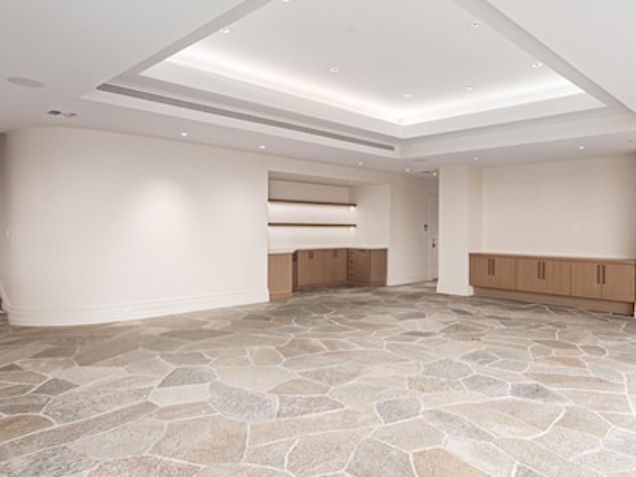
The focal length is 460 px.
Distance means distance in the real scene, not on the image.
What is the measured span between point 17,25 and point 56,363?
11.5 ft

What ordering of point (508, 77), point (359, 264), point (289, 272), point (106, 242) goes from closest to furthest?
point (508, 77)
point (106, 242)
point (289, 272)
point (359, 264)

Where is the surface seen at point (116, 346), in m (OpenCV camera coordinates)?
(-2.48, 1.34, 6.05)

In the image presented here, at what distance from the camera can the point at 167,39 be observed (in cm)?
381

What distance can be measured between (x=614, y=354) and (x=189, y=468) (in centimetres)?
493

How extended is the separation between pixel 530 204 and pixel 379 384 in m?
6.95

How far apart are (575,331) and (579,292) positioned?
210cm

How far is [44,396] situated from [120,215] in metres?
3.86

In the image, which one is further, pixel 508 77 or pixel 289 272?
pixel 289 272

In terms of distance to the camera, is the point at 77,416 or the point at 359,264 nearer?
the point at 77,416

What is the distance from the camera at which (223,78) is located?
6093 mm

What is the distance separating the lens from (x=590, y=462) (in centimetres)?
292

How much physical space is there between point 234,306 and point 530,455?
6.54 metres

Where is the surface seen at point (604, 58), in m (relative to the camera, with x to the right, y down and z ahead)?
(2.53, -1.59, 3.73)

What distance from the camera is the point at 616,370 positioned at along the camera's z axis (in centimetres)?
469

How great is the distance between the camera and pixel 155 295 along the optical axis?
806cm

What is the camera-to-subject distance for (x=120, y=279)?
7.75m

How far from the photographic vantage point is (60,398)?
4.34 meters

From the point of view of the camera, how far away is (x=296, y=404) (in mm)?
4040

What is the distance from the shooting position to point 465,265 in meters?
10.2

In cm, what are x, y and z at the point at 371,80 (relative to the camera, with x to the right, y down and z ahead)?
(80, -230, 647)

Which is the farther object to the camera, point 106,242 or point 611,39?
point 106,242

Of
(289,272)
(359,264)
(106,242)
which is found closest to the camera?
(106,242)
